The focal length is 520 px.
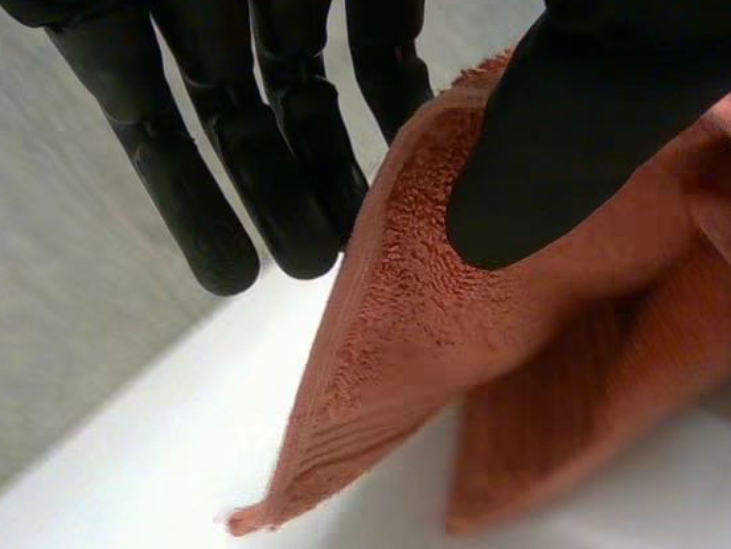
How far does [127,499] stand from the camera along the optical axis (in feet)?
1.120

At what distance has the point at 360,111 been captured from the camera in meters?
0.749

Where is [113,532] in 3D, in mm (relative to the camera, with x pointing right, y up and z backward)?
(-157, -160, -315)

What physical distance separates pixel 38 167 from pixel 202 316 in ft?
0.751

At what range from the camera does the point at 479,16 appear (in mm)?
898

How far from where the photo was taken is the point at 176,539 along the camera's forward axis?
27.5 centimetres

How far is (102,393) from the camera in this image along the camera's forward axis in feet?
1.795

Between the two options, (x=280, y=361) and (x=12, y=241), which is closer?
(x=280, y=361)

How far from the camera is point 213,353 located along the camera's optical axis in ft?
1.618

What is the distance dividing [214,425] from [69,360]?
261 millimetres

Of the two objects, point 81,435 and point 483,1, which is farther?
point 483,1

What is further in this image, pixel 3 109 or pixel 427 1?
pixel 427 1

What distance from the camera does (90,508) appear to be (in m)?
0.361

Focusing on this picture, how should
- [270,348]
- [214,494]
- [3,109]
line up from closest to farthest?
[214,494] → [270,348] → [3,109]

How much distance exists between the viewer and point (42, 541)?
358mm

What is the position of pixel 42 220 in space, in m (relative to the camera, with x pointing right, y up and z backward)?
(-0.325, 0.055, -0.517)

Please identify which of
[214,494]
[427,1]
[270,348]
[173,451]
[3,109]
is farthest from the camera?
[427,1]

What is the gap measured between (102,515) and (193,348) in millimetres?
221

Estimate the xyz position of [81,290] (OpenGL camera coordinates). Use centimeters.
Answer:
(-29.7, -1.7, -53.7)

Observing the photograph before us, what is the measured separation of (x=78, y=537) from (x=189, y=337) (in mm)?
277

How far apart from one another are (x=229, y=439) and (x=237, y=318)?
0.228 m

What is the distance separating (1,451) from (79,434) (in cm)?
6.9

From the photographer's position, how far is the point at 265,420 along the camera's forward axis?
1.089ft
